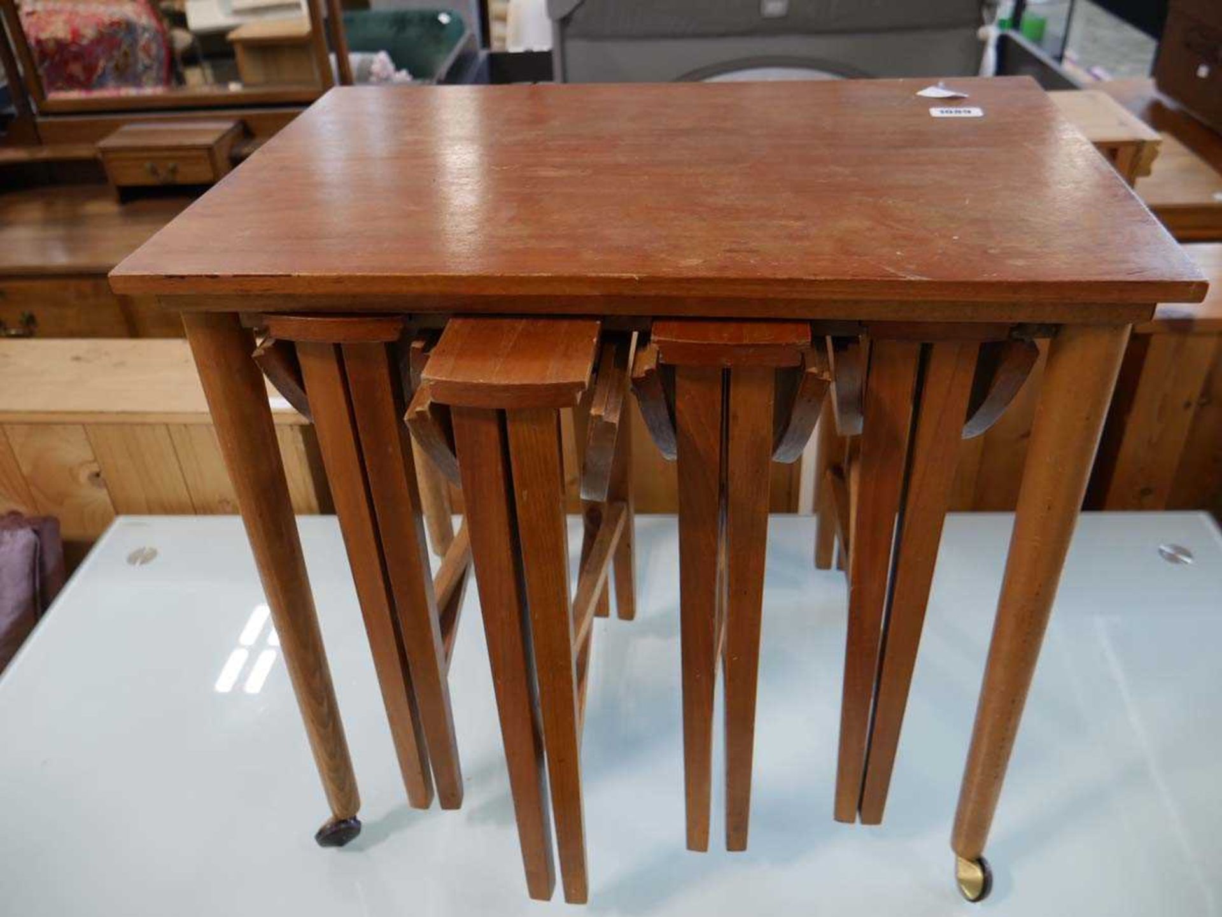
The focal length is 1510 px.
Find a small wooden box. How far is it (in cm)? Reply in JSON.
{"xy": [168, 153], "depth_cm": 214.8}
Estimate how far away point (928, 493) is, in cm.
106.0
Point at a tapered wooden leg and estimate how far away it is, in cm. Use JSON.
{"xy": [1035, 556], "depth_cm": 103.9}
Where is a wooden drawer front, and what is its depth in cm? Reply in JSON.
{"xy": [160, 168], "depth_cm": 217.1}
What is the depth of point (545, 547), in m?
1.018
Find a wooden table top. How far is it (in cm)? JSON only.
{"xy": [676, 202], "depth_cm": 105.4}
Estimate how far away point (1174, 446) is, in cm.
157.7
